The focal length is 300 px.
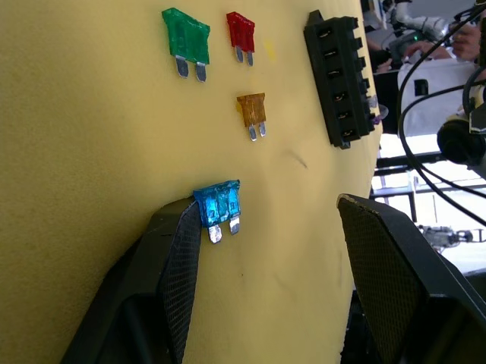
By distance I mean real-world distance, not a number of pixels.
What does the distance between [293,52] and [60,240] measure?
188mm

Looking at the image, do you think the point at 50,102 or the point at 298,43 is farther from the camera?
the point at 298,43

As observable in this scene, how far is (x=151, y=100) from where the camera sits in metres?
0.087

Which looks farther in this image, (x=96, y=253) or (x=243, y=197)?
(x=243, y=197)

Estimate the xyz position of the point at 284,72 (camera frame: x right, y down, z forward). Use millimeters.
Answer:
(26, -66, 181)

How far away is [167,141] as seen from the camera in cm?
9.0

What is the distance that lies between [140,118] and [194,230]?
0.113 ft

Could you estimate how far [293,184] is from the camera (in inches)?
6.50

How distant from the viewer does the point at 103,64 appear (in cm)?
7.5

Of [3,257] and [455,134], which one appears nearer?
[3,257]

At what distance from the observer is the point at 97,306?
55 mm

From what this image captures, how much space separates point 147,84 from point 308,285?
0.128 m

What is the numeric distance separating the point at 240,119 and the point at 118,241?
0.244 ft

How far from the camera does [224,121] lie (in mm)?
117

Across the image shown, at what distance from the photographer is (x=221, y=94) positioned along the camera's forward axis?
11.8 cm

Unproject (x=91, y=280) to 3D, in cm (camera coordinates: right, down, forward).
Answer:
(-3.5, 2.3, 6.7)

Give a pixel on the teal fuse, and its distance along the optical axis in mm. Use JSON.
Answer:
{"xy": [217, 207], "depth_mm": 99}

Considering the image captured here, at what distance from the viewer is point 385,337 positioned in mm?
67
